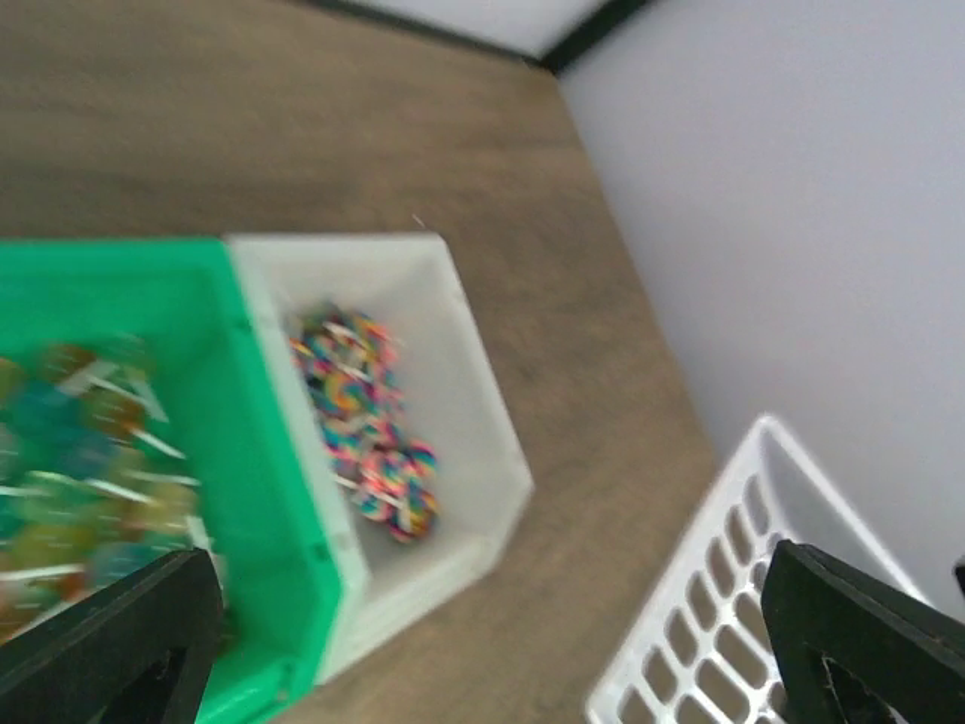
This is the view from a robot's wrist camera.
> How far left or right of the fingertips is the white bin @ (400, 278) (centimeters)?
It comes to 4.9 cm left.
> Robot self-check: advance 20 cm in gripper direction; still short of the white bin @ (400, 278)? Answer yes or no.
yes
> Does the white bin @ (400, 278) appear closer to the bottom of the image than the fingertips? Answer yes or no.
No.
